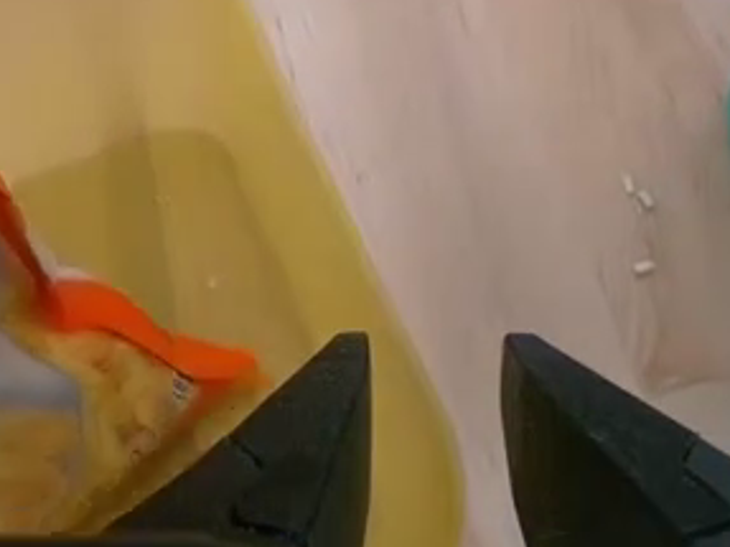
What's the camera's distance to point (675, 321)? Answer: 17.1 centimeters
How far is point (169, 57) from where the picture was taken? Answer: 19.6 centimeters
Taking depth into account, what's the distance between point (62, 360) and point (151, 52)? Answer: 9.1 centimeters
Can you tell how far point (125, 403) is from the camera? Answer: 14.3 centimeters
